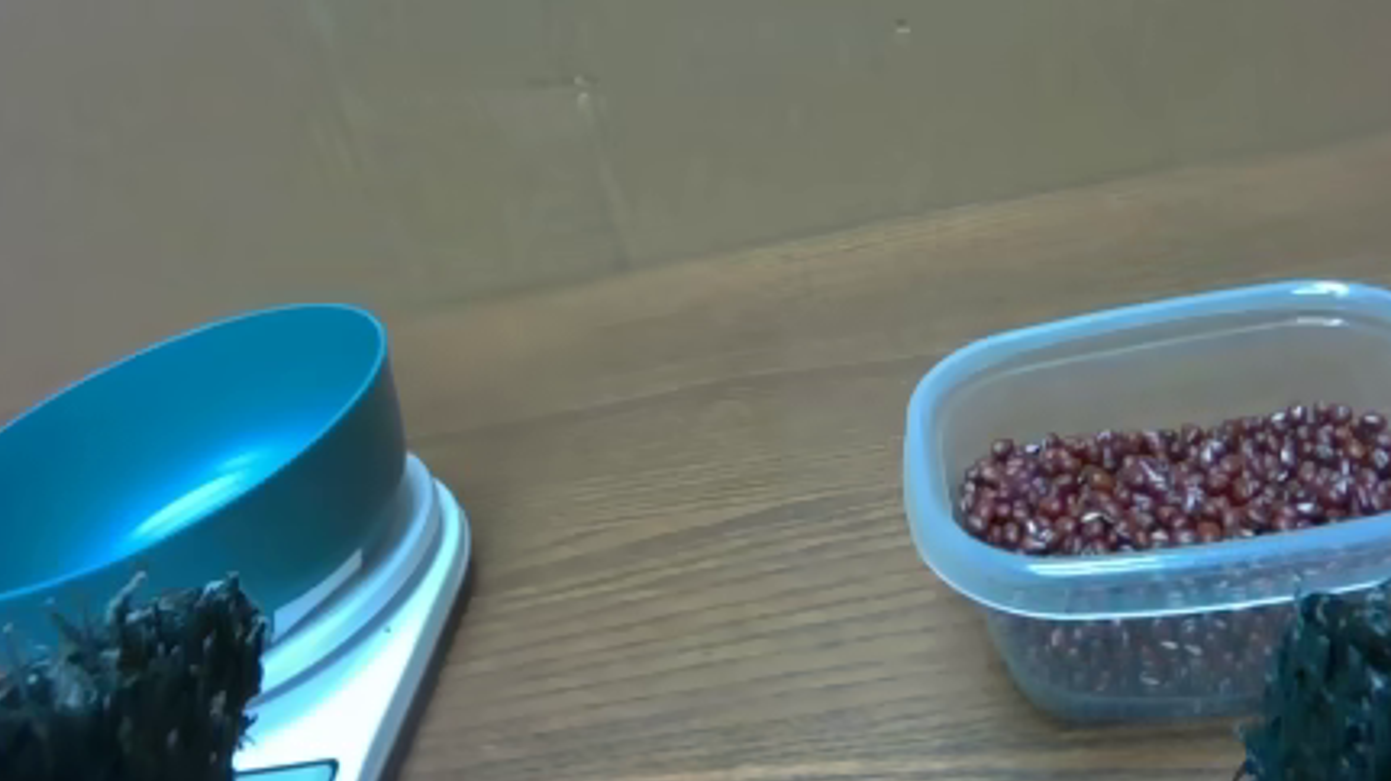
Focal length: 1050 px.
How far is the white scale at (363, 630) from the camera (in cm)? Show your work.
Physical size ≈ 5.2 cm
Edges: (275, 633), (422, 692)
Size in pixels = √((422 - 275)² + (692 - 633)²) = 158 px
Distance = focal length · physical size / size in pixels = 1050 · 5.2 / 158 = 34.6 cm
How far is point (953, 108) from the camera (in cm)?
59.4
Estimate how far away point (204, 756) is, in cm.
8.7
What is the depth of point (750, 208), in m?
0.631
